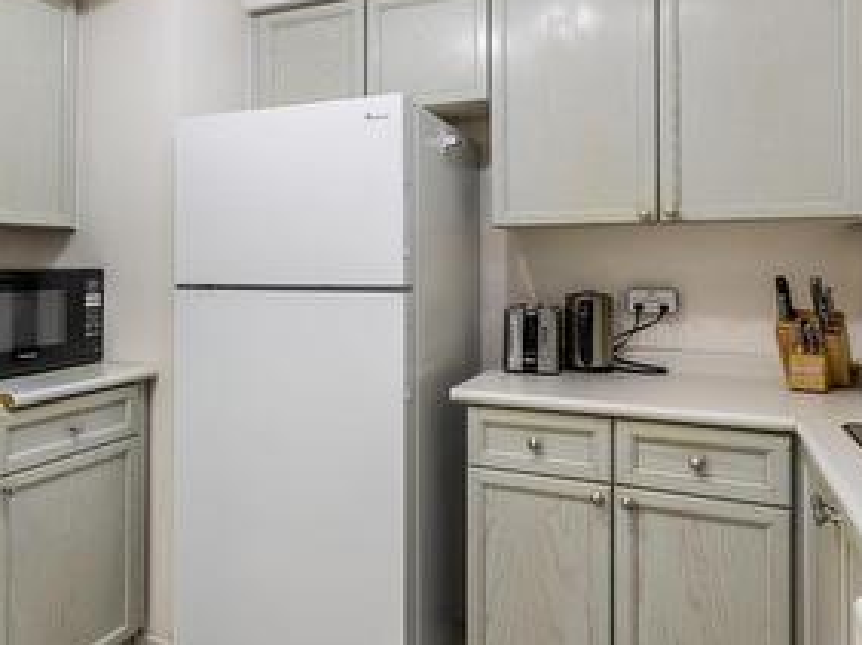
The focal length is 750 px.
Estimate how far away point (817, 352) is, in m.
1.99
